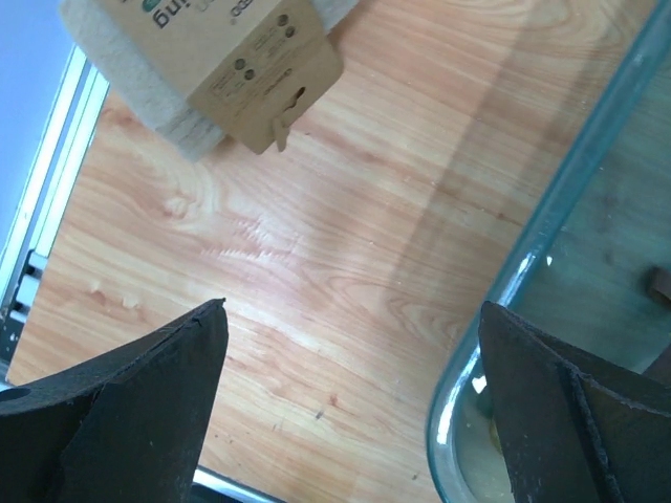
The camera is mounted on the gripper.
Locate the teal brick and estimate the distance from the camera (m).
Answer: No teal brick in view, so I can't say.
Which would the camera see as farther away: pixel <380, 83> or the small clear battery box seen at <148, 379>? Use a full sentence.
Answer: I'd need a view that shows the small clear battery box, and this one doesn't.
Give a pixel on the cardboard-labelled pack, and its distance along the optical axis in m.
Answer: <218, 52>, 0.210 meters
